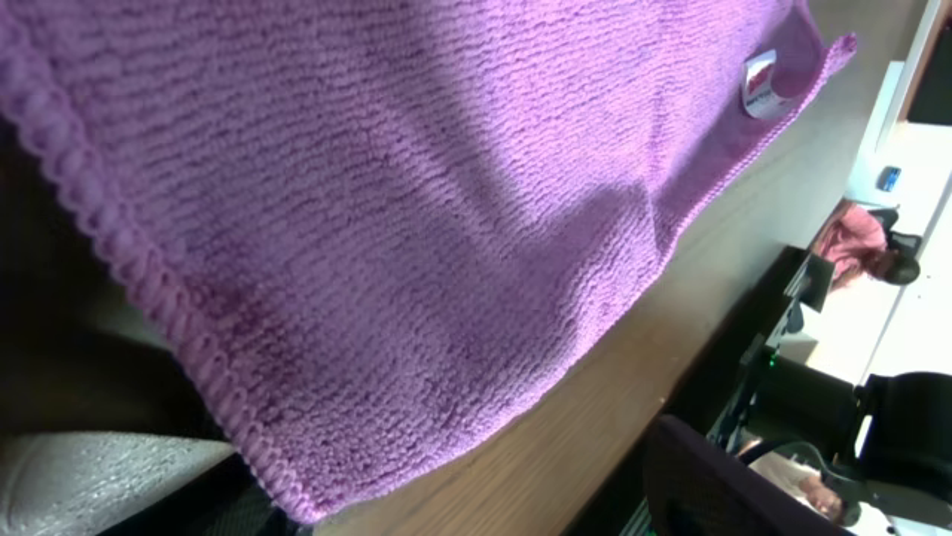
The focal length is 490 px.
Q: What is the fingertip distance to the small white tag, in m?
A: 0.192 m
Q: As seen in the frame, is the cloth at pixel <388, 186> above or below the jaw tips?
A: above
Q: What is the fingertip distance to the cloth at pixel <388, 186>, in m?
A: 0.051 m
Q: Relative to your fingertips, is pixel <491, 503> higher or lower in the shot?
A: lower
